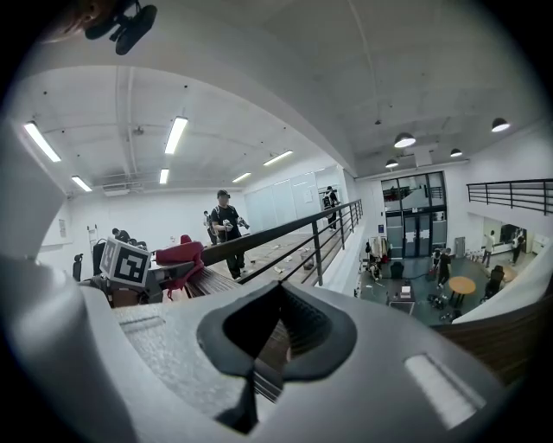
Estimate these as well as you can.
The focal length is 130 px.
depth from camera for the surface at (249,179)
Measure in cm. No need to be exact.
651 cm
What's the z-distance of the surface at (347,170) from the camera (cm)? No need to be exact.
421 cm
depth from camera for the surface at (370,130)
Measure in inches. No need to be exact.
140 in
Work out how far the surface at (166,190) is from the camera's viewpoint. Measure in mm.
4235 mm
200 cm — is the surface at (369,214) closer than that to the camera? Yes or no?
No
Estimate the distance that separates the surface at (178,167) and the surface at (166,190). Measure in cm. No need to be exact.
107 cm
